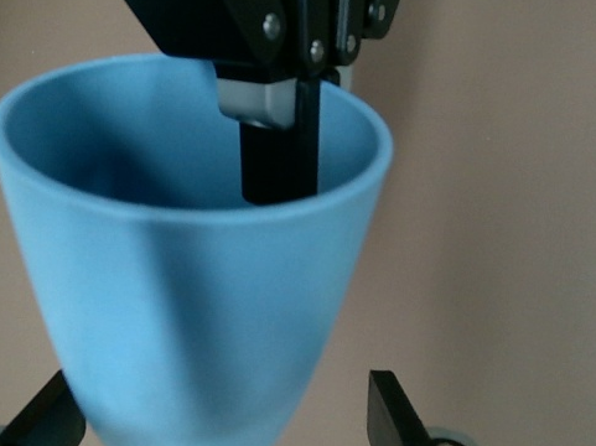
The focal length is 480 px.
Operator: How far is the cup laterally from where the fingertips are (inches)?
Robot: Probably 0.2 in left.
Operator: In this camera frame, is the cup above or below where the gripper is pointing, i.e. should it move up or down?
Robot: Nudge it up.
